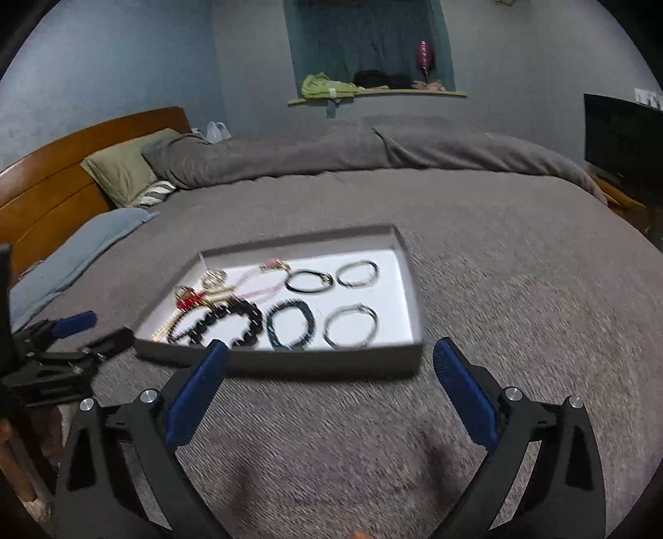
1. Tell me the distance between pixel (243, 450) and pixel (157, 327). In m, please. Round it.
0.21 meters
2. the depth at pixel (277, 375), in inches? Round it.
7 inches
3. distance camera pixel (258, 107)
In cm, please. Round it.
200 centimeters
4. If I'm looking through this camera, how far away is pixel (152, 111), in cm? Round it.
113 centimeters
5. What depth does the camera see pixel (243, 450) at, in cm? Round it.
13 centimeters
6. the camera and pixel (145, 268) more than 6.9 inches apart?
yep
